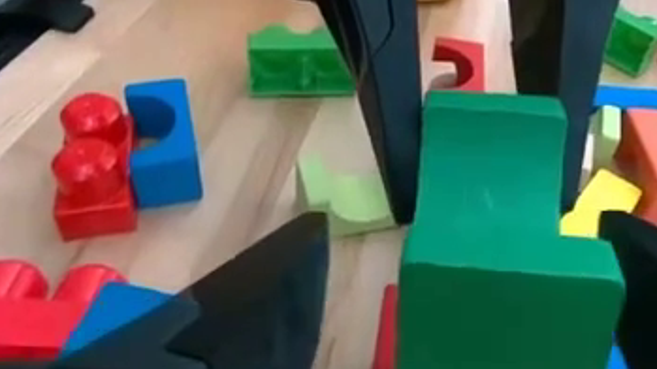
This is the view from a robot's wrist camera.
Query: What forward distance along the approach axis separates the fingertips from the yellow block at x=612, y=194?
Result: The yellow block at x=612, y=194 is 0.182 metres ahead.
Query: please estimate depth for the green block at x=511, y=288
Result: Around 0.082 metres.
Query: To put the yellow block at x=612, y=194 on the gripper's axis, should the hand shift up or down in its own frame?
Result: It's down in the gripper's frame.
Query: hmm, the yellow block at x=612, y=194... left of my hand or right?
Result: Right, I think.
